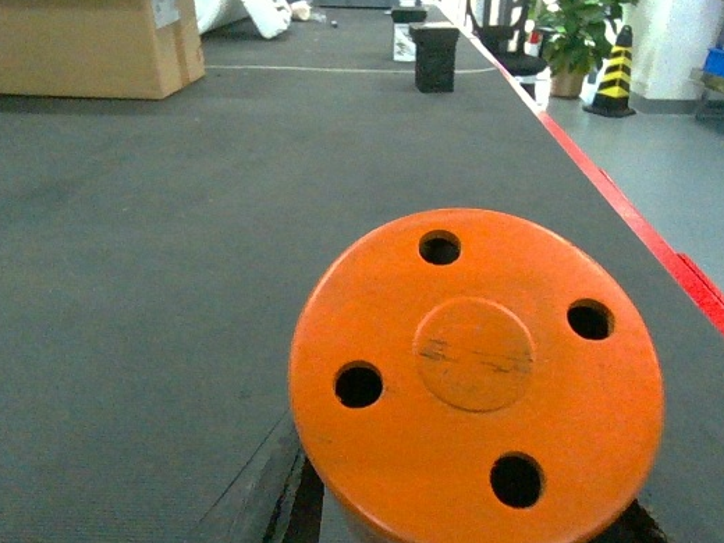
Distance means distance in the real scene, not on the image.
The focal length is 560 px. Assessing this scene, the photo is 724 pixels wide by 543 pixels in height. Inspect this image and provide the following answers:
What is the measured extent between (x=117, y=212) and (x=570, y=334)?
71.3 cm

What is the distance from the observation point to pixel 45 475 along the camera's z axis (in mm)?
351

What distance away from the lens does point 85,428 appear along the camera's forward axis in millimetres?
384

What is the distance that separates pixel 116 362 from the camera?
44.3cm

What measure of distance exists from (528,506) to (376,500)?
18 millimetres

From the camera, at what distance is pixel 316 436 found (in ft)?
0.22

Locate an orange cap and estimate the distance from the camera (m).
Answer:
(476, 383), 0.065 m

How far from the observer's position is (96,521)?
1.063ft

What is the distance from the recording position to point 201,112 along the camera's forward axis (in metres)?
1.09

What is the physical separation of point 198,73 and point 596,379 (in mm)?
1415

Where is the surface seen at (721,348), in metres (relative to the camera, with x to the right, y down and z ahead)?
(0.301, 0.065, 0.459)

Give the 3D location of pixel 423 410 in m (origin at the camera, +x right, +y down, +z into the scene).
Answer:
(0.007, 0.017, 0.067)

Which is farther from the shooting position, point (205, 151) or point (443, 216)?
point (205, 151)

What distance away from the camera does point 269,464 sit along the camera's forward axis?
0.237 ft

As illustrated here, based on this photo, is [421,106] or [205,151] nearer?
[205,151]

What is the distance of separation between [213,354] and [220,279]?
120mm

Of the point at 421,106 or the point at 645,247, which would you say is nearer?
the point at 645,247

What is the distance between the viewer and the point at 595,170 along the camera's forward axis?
842mm
